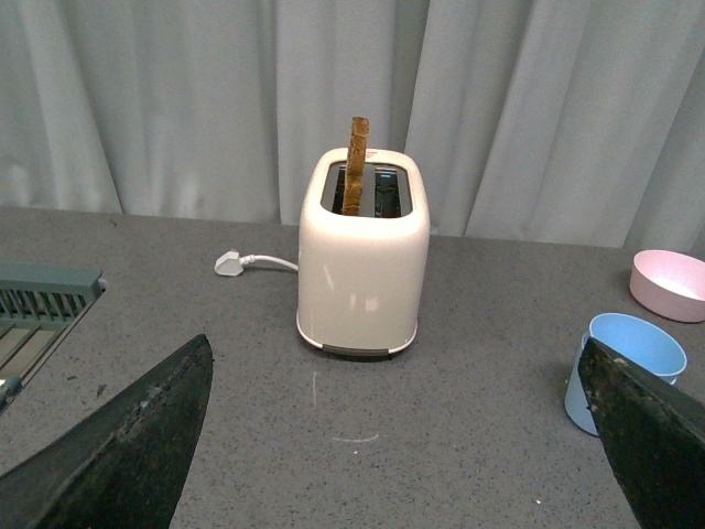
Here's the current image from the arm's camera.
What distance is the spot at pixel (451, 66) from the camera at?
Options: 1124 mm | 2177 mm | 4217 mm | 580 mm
580 mm
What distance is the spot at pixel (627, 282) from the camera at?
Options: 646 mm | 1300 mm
646 mm
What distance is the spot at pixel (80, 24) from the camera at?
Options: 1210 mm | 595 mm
595 mm
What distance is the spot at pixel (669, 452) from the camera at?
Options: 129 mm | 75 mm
75 mm
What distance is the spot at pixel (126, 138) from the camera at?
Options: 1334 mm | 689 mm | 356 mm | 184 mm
689 mm
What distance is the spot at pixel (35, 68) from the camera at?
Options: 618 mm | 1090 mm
618 mm
